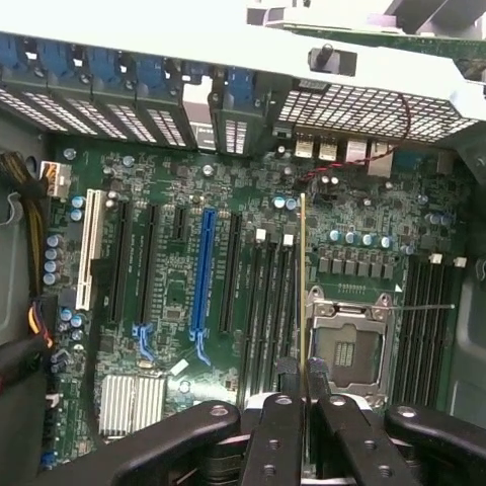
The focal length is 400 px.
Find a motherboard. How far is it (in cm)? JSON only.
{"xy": [172, 253], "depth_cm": 29.9}
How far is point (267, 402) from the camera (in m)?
0.109
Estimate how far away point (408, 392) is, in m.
0.318
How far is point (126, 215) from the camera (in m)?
0.286
